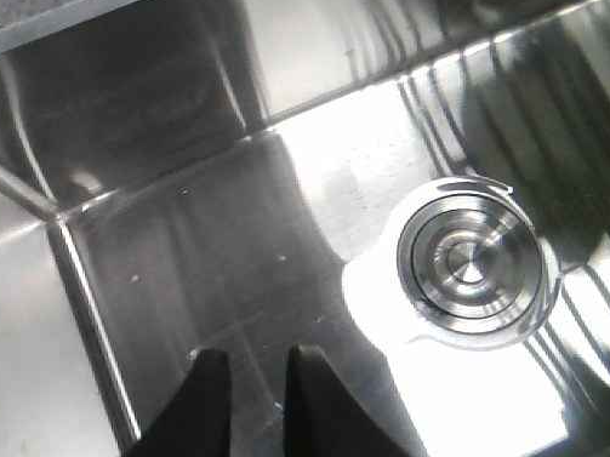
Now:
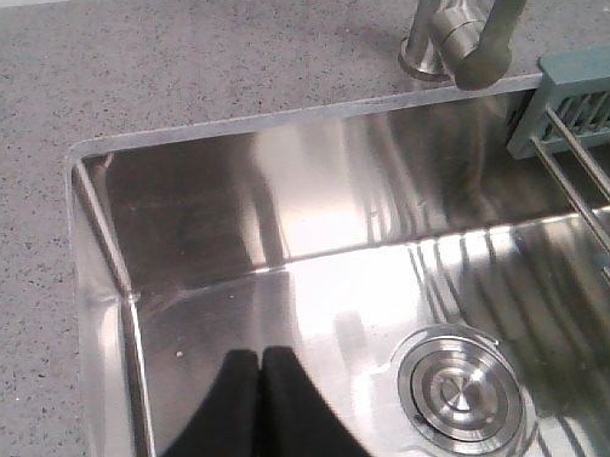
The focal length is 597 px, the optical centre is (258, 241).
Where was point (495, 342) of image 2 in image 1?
[508, 190]
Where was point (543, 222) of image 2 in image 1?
[560, 15]
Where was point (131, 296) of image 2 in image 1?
[59, 216]
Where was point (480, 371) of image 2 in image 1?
[492, 230]
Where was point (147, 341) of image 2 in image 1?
[92, 268]
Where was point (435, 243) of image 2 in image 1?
[430, 69]
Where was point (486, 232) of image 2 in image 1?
[491, 41]
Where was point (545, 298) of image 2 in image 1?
[566, 120]
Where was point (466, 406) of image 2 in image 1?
[478, 277]
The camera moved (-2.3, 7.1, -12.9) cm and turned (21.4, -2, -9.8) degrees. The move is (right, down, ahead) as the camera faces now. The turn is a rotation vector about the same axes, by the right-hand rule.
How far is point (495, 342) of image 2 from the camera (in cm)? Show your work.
In image 1: (508, 190)
Lens distortion: small
Without the rotation = (508, 190) rotated by (-21.4, 2, 9.8) degrees = (533, 468)
Shift in y = 468 − 342 = 126 px
Pixels from centre = 468 − 241 = 227 px
Depth = (focal length × move down − pixels from centre × move ahead) / shift = (597 × 7.1 − 227 × (-12.9)) / 126 = (4238.7 − (-2928.3)) / 126 = 7167 / 126 = 56.9 cm
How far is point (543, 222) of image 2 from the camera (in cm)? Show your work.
In image 1: (560, 15)
Lens distortion: small
Without the rotation = (560, 15) rotated by (-21.4, 2, 9.8) degrees = (585, 299)
Shift in y = 299 − 222 = 77 px
Pixels from centre = 299 − 241 = 58 px
Depth = (focal length × move down − pixels from centre × move ahead) / shift = (597 × 7.1 − 58 × (-12.9)) / 77 = (4238.7 − (-748.2)) / 77 = 4986.9 / 77 = 64.8 cm
